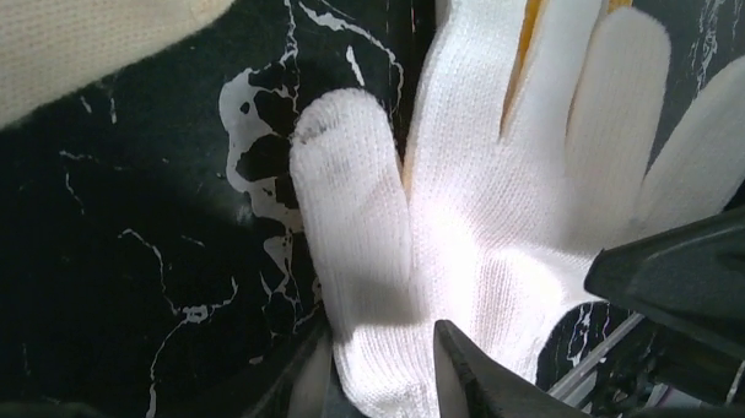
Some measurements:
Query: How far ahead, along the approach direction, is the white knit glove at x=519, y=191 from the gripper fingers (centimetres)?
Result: 4.6 centimetres
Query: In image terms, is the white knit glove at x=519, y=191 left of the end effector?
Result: no
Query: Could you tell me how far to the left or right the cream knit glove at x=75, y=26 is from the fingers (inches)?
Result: left: 2.1 inches
